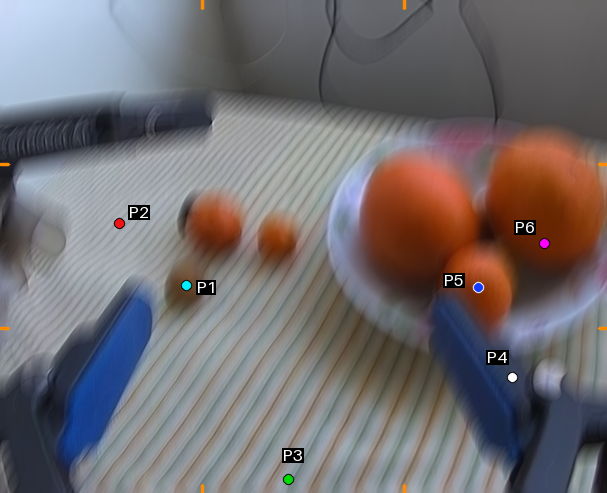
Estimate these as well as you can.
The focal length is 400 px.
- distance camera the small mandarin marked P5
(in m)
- About 0.162 m
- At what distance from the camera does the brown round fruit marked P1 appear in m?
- About 0.245 m
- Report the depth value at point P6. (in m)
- About 0.175 m
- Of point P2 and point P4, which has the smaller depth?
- Point P4
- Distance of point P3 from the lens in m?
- About 0.167 m
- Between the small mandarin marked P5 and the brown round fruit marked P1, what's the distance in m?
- About 0.169 m
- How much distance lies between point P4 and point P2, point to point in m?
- About 0.329 m
